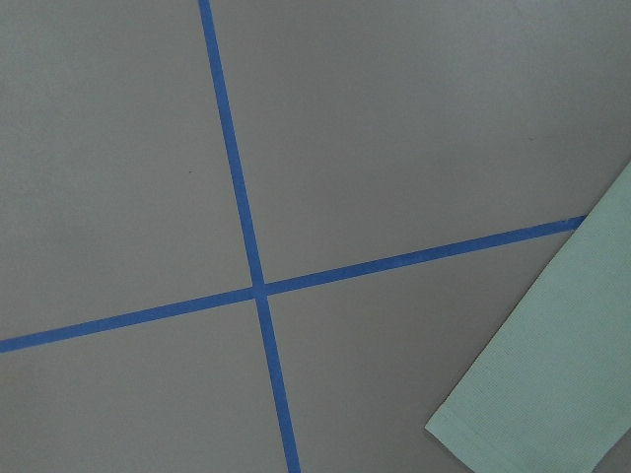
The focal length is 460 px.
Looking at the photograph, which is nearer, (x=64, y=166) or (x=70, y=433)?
(x=70, y=433)

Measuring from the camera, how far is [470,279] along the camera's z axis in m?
0.385

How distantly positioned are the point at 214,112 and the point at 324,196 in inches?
4.84

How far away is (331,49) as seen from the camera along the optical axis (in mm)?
412

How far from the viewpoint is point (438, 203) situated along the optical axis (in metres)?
0.394

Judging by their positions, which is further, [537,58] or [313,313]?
[537,58]

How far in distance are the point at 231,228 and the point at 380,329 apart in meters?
0.151

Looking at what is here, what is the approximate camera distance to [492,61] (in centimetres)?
41.1

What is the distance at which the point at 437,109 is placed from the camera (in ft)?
1.329

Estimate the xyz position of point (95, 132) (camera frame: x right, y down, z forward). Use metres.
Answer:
(-0.194, -0.094, 0.402)

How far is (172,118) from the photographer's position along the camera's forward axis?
1.324ft

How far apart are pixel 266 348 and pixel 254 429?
64 millimetres

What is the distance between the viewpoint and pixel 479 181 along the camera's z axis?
39.6cm

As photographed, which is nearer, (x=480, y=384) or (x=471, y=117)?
(x=480, y=384)

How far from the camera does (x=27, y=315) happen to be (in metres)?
0.381

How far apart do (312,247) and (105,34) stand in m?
0.269

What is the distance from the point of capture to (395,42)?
16.28 inches

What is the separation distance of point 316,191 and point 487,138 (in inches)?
6.17

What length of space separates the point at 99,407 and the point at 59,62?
0.994ft

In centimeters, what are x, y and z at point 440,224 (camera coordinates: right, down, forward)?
(10.6, -1.3, 39.1)

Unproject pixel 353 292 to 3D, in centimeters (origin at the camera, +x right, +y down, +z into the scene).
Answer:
(3.1, 4.4, 38.3)
